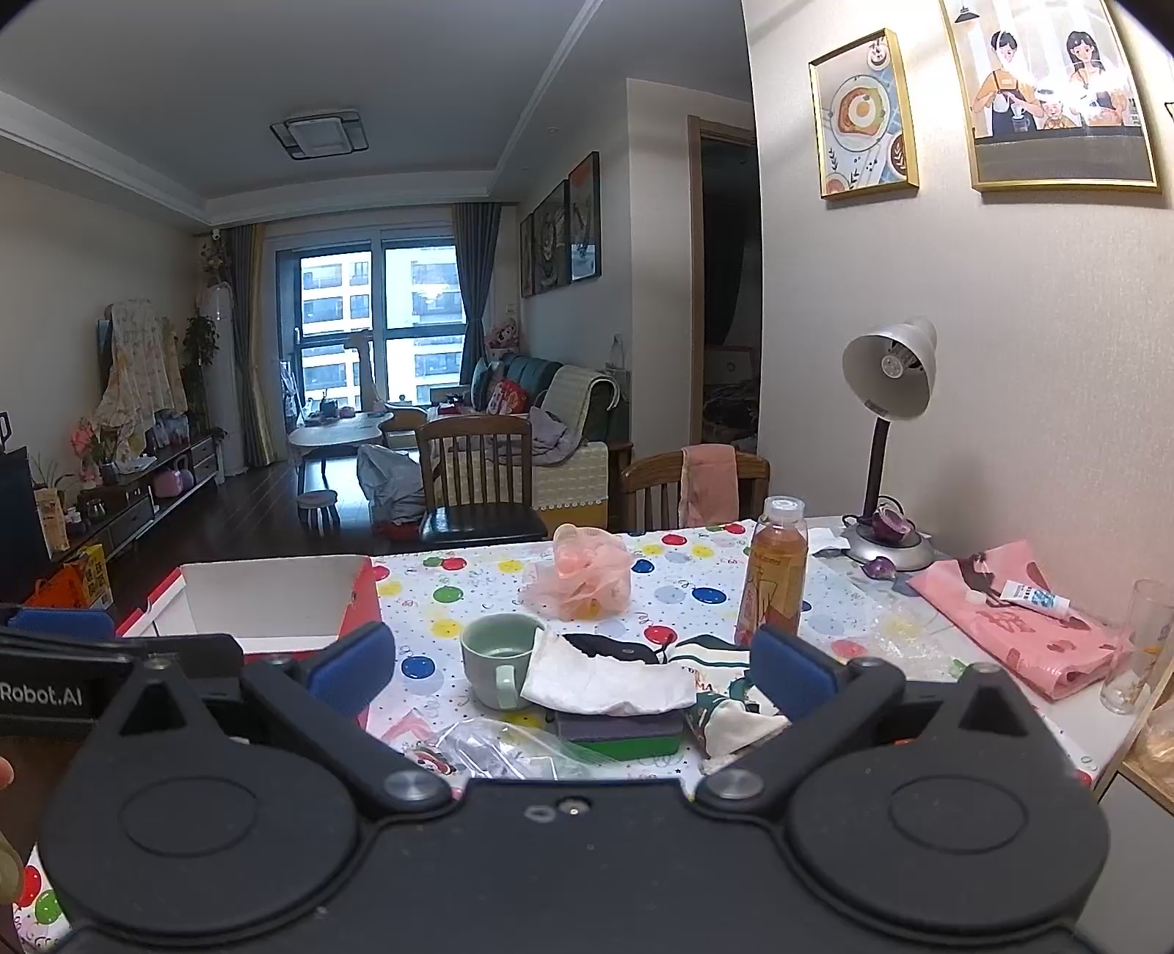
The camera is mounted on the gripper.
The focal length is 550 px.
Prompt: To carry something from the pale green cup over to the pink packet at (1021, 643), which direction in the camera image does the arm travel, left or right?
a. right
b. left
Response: a

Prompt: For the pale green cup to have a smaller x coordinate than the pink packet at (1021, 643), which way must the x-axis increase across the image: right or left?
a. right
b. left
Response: a

